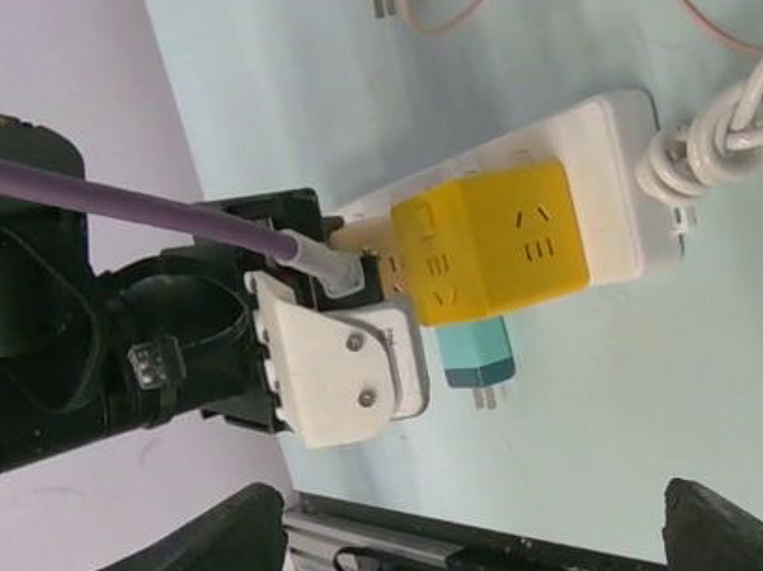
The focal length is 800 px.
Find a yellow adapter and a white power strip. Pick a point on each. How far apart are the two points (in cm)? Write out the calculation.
Yellow adapter: pixel (488, 229), depth ≈ 33.2 cm
White power strip: pixel (598, 134), depth ≈ 33.5 cm
Gap in the image plane ≈ 6.1 cm
Depth gap = 33.5 - 33.2 = 0.3 cm
Straight-line distance = √(gap in the image plane² + depth gap²) = √(6.1² + 0.3²) = 6.1 cm
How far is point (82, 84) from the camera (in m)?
0.816
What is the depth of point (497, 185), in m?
0.335
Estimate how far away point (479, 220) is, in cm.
33.0
